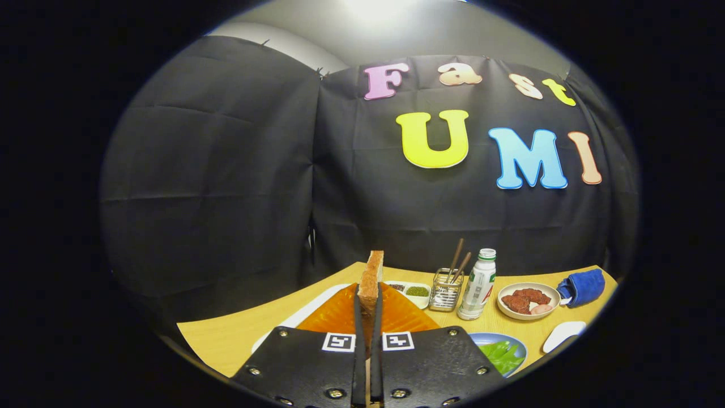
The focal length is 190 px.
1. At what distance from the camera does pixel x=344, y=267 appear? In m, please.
The depth is 0.930 metres.
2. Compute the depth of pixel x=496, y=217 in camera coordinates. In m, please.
Looks like 0.614 metres.
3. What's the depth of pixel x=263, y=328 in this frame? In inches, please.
11.8 inches, roughly.
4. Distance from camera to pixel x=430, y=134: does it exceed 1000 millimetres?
Nope
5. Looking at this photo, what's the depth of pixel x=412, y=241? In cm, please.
77.2 centimetres, roughly.
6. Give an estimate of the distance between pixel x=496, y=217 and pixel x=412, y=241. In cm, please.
Roughly 37.8 centimetres in a straight line.
